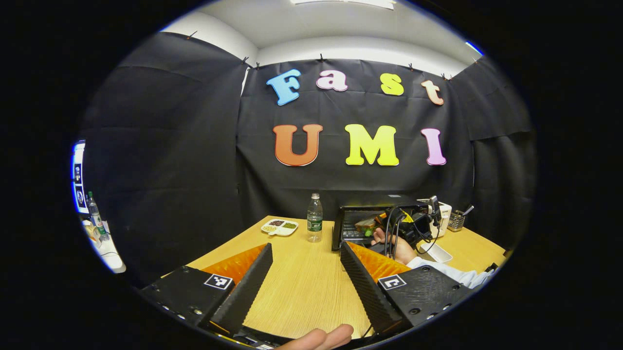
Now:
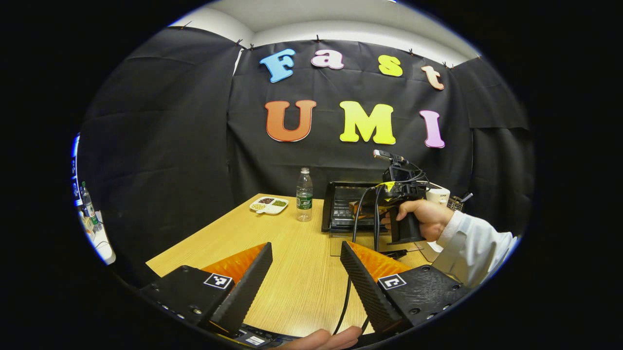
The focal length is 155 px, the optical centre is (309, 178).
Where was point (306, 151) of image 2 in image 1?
[314, 175]
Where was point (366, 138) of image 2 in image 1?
[370, 160]
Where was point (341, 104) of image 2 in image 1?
[347, 127]
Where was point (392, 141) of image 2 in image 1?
[396, 162]
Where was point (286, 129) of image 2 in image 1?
[294, 153]
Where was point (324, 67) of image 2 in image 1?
[329, 89]
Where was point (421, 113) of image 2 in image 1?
[423, 131]
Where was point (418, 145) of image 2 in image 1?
[421, 164]
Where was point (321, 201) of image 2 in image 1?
[331, 223]
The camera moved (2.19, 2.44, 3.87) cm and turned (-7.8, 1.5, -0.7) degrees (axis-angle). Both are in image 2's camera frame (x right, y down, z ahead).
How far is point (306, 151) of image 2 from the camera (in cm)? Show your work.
In image 1: (314, 175)
Lens distortion: small
Without the rotation = (314, 175) rotated by (7.8, -1.5, 0.7) degrees = (310, 154)
Disparity in x = 310 - 306 = 4 px, too small to triangulate
Depth by eye ≈ 85.1 cm
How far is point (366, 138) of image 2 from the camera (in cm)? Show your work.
In image 1: (370, 160)
Lens distortion: too large to triangulate
Depth by eye ≈ 82.0 cm
